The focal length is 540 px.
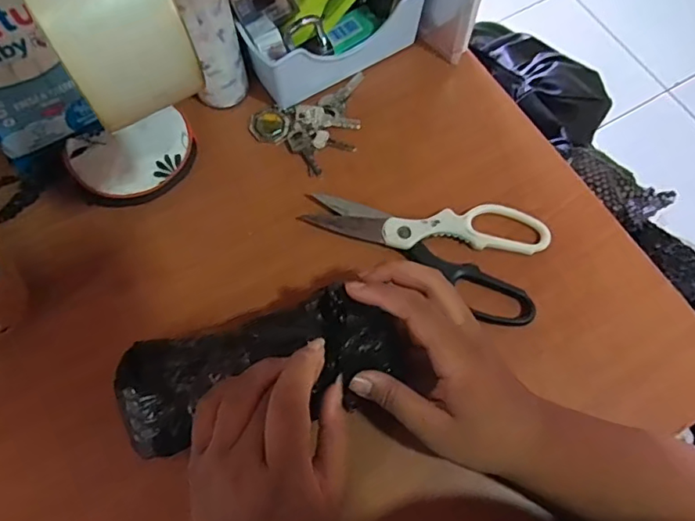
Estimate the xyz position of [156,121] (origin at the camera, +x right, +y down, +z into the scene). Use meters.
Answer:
(-0.163, -0.118, 0.462)

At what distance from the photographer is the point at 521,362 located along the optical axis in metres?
0.408

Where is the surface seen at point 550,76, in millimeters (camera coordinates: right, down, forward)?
(239, -217, 638)

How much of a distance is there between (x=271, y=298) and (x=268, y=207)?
80 millimetres

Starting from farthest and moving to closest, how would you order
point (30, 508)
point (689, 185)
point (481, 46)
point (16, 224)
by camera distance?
point (689, 185)
point (481, 46)
point (16, 224)
point (30, 508)

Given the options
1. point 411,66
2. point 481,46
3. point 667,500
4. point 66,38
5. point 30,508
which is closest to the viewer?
point 66,38

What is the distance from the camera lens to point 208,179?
46.8 centimetres

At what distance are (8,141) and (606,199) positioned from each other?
74.2cm

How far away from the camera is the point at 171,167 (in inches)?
17.95

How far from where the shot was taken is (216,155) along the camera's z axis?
1.562 ft

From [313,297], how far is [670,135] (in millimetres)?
1491

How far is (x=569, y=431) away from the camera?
0.344m

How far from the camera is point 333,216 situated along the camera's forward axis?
17.75 inches

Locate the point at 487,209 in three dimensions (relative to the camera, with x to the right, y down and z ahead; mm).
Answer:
(117, -43, 450)

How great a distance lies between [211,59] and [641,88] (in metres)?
1.428

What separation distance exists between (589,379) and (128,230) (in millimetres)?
375

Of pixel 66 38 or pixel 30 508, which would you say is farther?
pixel 30 508

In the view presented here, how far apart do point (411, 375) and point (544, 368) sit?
0.366 feet

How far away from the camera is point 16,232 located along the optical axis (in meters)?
0.432

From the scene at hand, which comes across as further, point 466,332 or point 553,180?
point 553,180

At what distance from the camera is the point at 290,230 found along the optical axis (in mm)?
454

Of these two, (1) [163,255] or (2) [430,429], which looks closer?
(2) [430,429]

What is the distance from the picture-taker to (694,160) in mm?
1461
